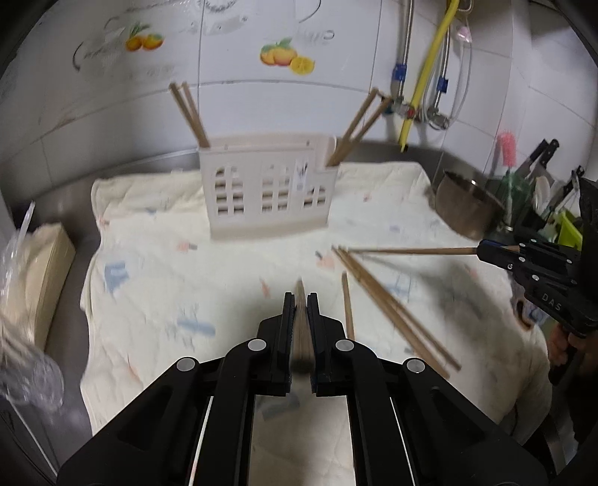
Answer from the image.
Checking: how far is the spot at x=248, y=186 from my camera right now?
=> 11.2 inches
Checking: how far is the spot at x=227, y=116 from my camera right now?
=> 13.1 inches
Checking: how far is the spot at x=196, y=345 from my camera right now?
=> 8.0 inches
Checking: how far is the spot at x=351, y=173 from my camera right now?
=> 18.2 inches
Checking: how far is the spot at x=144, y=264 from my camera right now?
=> 10.6 inches
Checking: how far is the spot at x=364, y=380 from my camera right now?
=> 2.4 inches
